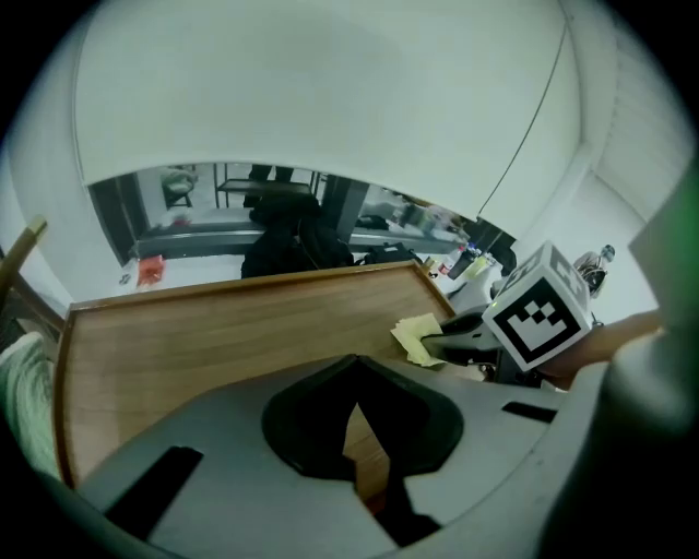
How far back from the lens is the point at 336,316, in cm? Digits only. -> 21.6
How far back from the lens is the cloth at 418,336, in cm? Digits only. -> 22.0
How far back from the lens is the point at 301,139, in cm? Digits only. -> 32.0
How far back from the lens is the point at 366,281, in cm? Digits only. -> 27.5
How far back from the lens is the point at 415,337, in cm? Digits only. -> 22.1
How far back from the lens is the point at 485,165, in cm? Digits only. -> 56.9
